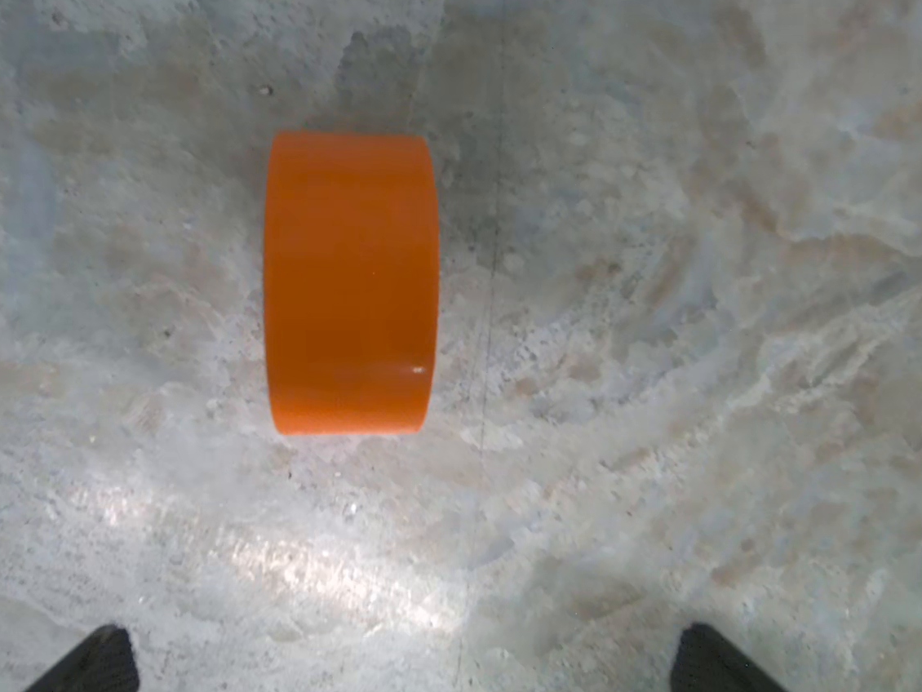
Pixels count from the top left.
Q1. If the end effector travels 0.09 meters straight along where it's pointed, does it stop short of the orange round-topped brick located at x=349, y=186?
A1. No

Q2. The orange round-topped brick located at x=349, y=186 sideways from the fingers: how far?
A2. Just about 1.0 centimeters to the left.

